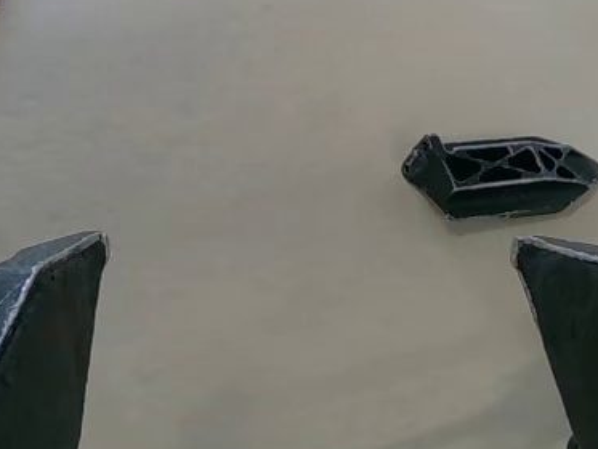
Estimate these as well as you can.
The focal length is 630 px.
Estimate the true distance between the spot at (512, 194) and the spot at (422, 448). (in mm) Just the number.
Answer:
82
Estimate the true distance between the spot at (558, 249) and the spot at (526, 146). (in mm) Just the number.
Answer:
118
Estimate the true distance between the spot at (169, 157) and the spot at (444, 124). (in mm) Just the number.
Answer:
94
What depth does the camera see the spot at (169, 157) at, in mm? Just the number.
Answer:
196
